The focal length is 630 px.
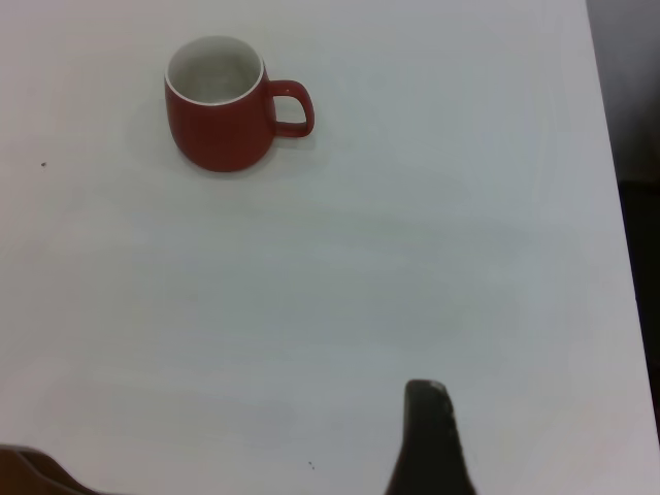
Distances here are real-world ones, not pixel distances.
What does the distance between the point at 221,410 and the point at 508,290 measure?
9.75 inches

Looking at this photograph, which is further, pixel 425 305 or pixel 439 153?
pixel 439 153

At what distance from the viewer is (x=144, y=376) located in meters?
0.474

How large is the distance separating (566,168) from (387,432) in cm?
29.5

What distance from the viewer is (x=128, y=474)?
17.36 inches

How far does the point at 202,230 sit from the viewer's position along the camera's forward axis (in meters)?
0.536

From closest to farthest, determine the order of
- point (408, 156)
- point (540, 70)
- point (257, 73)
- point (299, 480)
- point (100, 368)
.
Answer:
1. point (299, 480)
2. point (100, 368)
3. point (257, 73)
4. point (408, 156)
5. point (540, 70)

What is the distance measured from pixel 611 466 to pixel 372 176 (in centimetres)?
29.6

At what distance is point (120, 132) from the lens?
58.5cm

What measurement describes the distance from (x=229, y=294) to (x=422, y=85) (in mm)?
287

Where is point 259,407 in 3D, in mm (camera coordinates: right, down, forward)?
(-48, 115, 465)

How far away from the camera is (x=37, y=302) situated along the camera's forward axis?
502 millimetres

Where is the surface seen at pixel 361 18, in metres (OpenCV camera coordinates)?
(0.039, -0.247, 0.663)

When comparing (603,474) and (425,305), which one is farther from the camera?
(425,305)

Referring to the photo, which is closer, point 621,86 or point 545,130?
point 545,130

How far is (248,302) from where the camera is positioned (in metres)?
0.504

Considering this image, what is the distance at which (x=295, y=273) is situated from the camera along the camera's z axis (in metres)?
0.518

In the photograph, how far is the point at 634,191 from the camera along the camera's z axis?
1.063 meters

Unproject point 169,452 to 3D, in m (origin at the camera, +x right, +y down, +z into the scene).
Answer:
(-0.110, 0.142, 0.449)

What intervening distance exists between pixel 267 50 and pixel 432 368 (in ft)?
1.188

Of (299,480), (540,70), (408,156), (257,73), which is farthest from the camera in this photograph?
(540,70)

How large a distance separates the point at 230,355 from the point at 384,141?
245 mm

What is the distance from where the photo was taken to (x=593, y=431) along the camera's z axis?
461 mm
